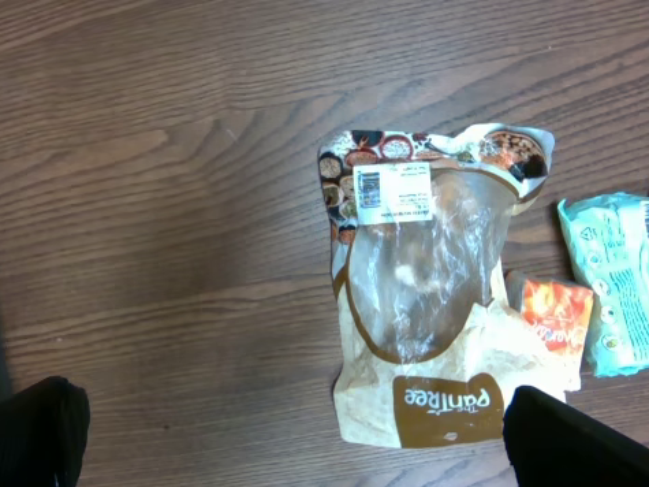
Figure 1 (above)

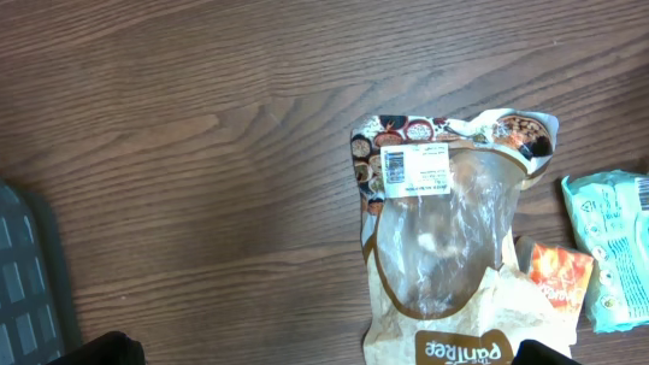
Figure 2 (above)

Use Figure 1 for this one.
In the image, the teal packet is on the right.
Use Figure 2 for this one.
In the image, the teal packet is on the right.
